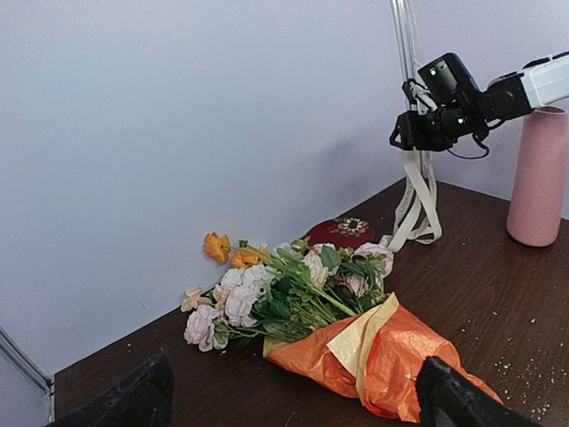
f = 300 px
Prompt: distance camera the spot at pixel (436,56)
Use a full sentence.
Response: From the lens, the spot at pixel (436,56) is about 69.2 centimetres away.

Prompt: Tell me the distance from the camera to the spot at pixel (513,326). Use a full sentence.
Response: The estimated depth of the spot at pixel (513,326) from the camera is 35.4 centimetres.

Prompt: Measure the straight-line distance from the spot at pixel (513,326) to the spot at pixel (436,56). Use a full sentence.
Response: The actual distance between the spot at pixel (513,326) and the spot at pixel (436,56) is close to 71.7 centimetres.

